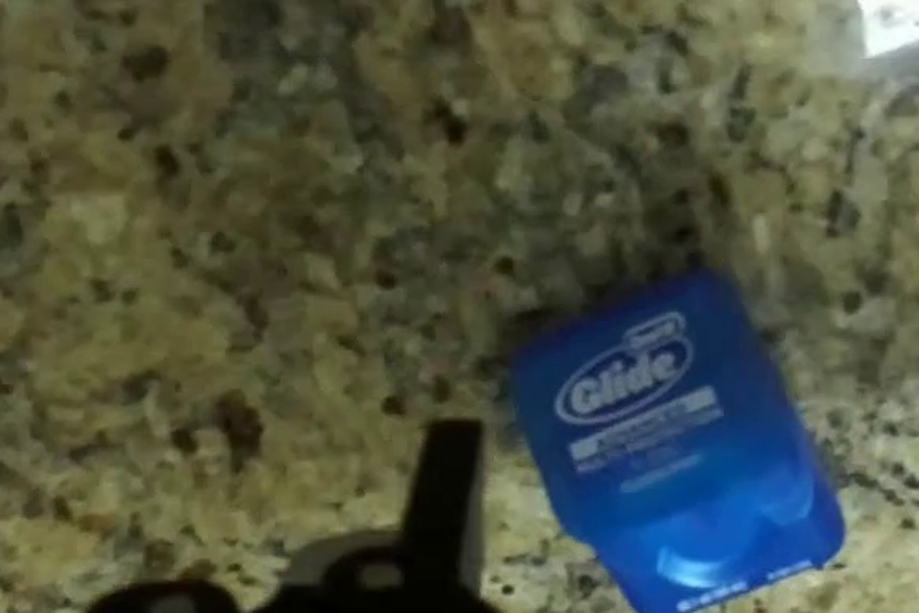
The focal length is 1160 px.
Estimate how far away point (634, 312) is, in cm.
18.3
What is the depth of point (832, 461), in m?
0.206
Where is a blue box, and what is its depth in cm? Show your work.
Location: (691, 491)
Endpoints: (609, 307), (735, 594)
Apparent size = sqrt((735 - 609)^2 + (594 - 307)^2) = 313 px
Actual size: about 5.3 cm
Depth = focal length * actual size / apparent size = 1160 * 5.3 / 313 = 19.6 cm
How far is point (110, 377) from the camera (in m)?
0.204
